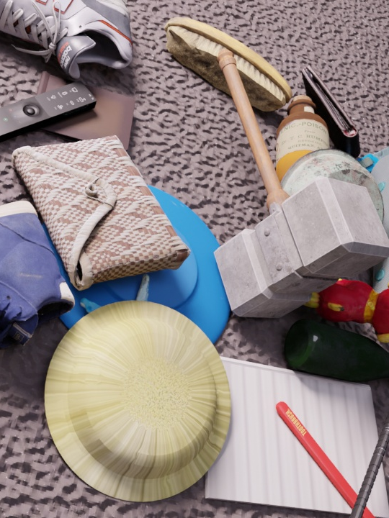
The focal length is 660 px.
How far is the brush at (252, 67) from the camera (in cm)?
88.4
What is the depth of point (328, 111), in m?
0.89
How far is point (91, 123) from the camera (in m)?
0.76
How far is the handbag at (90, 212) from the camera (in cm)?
66.8
